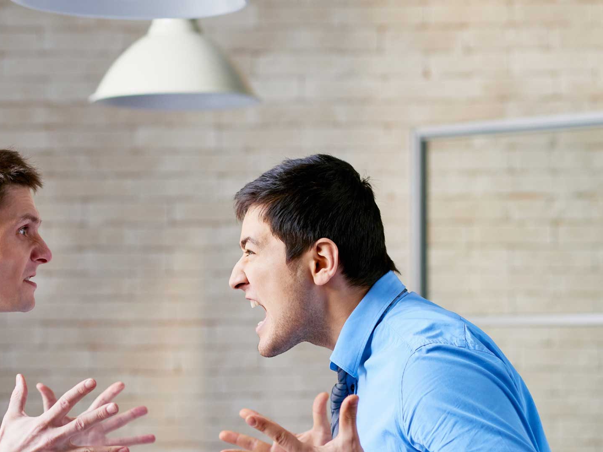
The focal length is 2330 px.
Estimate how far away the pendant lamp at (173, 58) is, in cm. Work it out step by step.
Endpoints: (89, 98), (257, 98)
Actual span ~ 27.8 cm
Span in the image = 257 - 89 = 168 px
Depth = focal length * actual span / span in the image = 2330 * 27.8 / 168 = 385.6 cm
